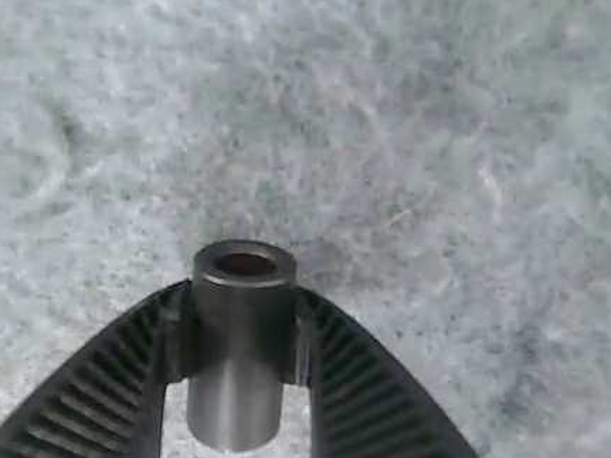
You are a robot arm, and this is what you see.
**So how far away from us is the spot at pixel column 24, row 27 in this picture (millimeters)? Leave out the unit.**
115

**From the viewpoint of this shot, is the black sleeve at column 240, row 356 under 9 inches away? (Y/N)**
Y

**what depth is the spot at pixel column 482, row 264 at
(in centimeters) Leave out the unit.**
12.9

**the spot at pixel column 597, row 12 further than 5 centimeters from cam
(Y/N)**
Y

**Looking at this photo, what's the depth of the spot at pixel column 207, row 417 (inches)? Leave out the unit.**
4.7

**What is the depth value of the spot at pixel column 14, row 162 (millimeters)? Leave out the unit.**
123

